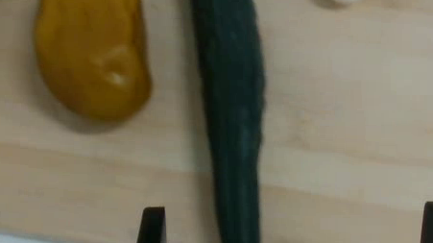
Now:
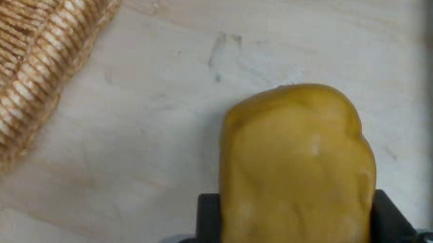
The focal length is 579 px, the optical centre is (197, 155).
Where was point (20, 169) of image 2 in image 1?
out of view
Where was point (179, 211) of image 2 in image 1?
[16, 64]
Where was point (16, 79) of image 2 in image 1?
out of view
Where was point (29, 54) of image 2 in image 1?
out of view
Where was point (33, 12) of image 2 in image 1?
out of view
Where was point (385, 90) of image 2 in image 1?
out of view
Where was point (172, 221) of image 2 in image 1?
[12, 71]
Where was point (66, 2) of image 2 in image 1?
out of view
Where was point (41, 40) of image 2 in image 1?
out of view
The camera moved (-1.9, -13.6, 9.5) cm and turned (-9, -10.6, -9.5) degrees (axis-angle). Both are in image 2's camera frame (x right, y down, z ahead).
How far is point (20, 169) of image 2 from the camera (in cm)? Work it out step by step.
Match in image 1: out of view, so can't triangulate
Depth ≈ 24.3 cm
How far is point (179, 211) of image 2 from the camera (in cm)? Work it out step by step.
Match in image 1: (16, 64)
Lens distortion: small
Corrected for the turn = (16, 64) rotated by (9, 10.6, 9.5) degrees = (148, -47)
Shift in y = -47 - 211 = -258 px
Pixels from centre = -47 - 155 = -202 px
Depth = (focal length × move down - pixels from centre × move ahead) / shift = (579 × (-13.6) - (-202) × 9.5) / (-258) = (-7874.4 - (-1919)) / (-258) = -5955.4 / (-258) = 23.1 cm
